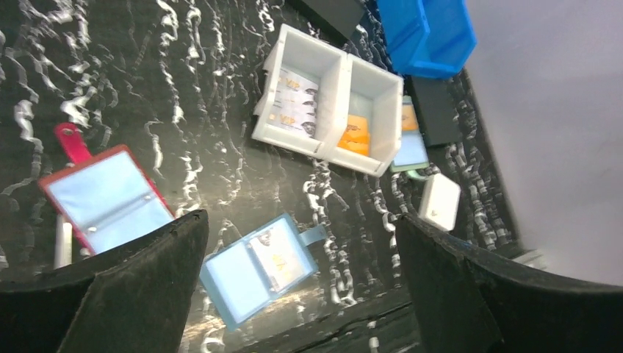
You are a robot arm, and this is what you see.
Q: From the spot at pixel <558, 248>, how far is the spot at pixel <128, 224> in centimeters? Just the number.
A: 86.9
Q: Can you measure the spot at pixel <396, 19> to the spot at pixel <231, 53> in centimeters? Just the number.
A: 36.3
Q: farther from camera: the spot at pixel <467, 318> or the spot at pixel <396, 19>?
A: spot at pixel <396, 19>
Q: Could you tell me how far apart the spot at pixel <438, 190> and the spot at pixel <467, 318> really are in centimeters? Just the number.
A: 59.7
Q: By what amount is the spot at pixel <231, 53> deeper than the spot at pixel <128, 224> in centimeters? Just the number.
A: 12.9
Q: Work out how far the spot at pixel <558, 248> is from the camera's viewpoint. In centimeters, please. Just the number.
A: 71.7
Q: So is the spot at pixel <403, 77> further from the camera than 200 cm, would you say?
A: No.
